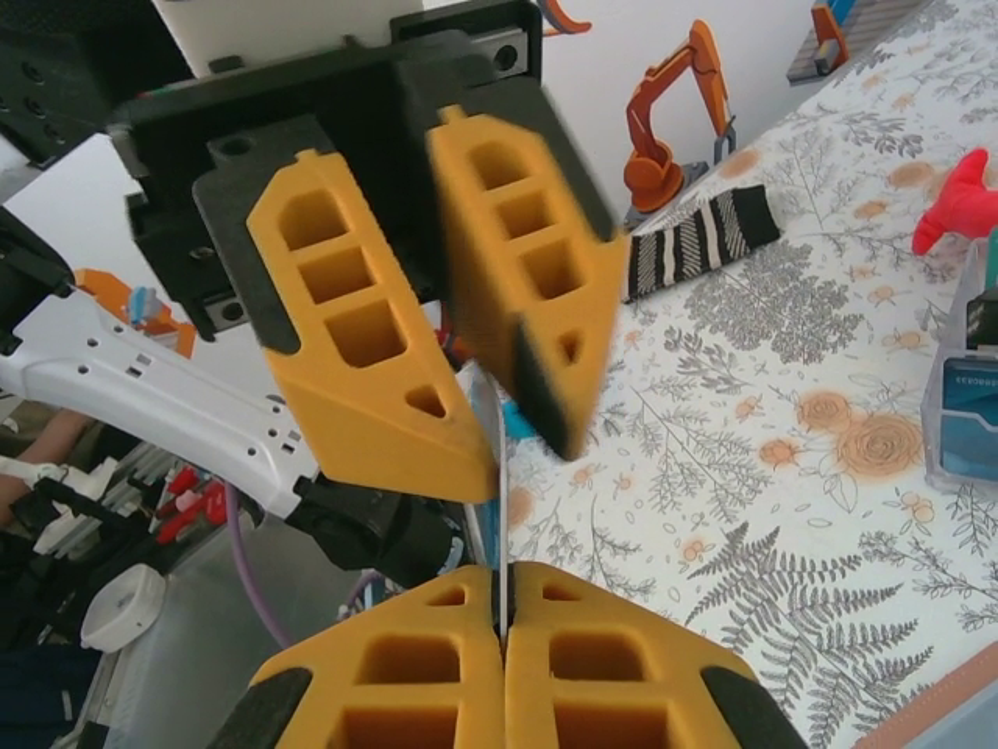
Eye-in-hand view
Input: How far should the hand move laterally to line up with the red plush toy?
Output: 0.281 m right
